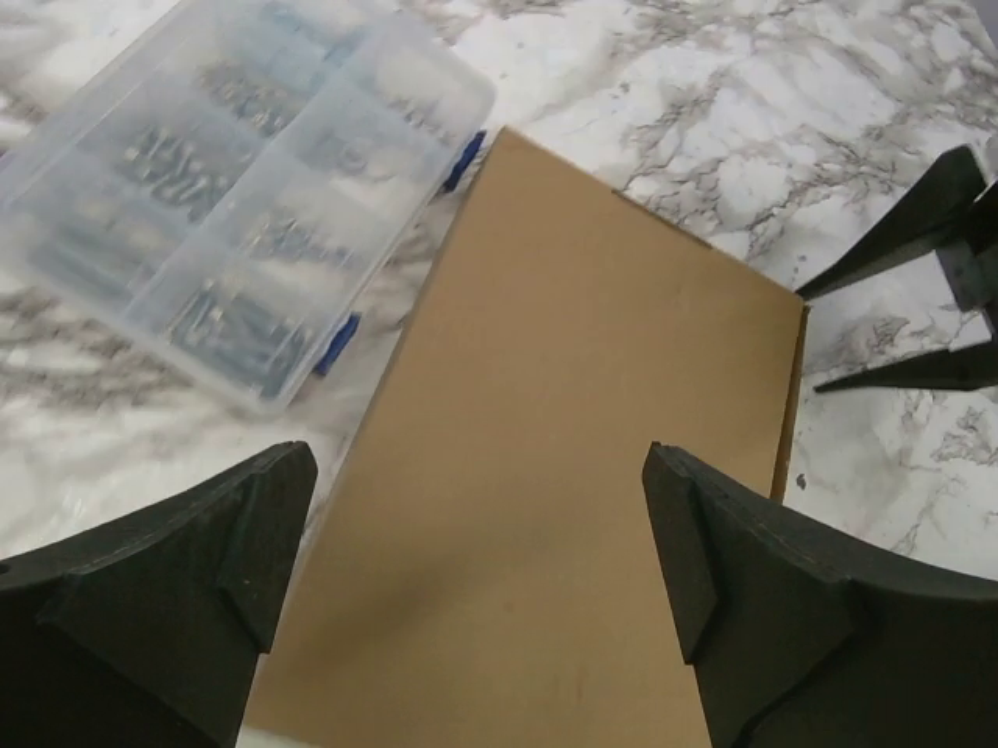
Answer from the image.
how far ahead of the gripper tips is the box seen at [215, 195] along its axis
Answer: 171 mm
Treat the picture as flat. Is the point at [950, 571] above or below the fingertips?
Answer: below
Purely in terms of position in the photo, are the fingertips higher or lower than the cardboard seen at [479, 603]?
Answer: higher
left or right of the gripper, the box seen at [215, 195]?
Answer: left
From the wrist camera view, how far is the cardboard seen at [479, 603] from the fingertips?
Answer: 98 mm
